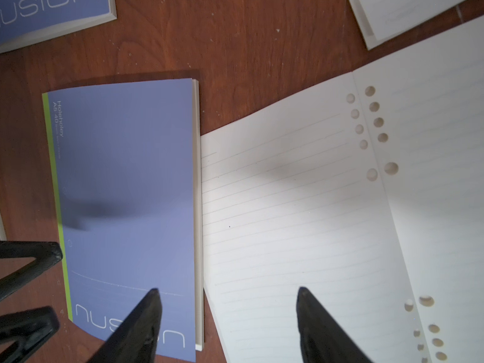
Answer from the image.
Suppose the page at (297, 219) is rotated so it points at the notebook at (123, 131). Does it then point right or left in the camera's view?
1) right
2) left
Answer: 2
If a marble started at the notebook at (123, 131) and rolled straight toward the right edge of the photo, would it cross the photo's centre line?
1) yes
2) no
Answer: 1
